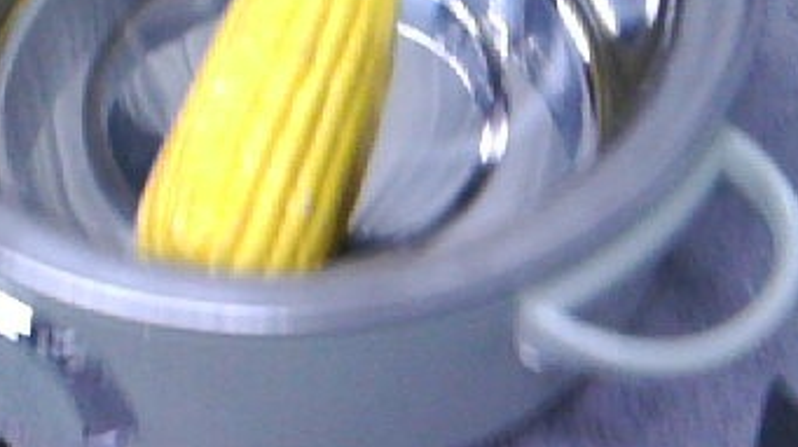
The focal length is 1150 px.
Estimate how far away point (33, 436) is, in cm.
35.3
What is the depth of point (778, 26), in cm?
44.5
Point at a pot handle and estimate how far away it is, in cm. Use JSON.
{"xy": [558, 340], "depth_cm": 24.3}
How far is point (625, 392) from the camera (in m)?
0.369
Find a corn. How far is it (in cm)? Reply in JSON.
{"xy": [251, 188], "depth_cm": 29.2}
